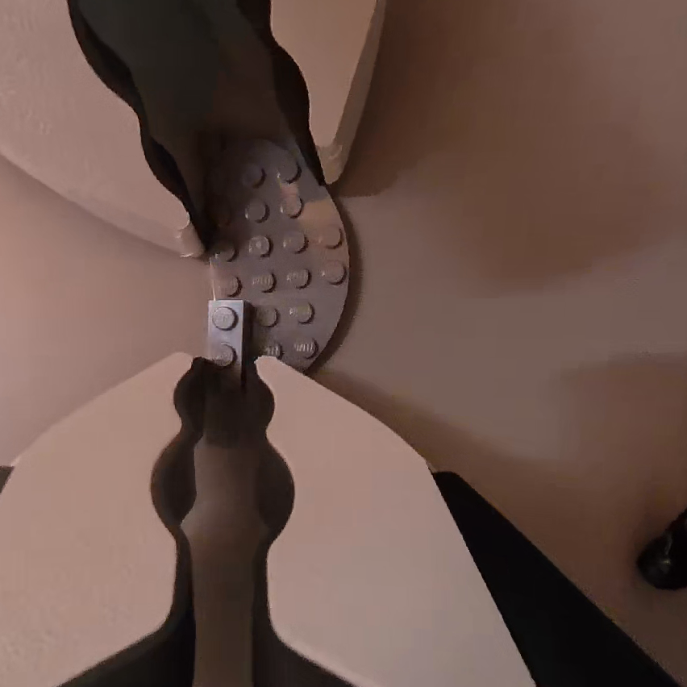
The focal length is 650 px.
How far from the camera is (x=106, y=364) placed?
14.8 cm

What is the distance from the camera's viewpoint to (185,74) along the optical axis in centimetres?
15.7

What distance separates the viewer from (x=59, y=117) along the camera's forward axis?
106 millimetres

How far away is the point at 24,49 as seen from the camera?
0.10 meters

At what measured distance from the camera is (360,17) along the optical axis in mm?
119

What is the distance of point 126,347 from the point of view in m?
0.15

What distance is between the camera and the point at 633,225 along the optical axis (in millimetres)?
175

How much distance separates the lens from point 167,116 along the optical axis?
0.16 metres
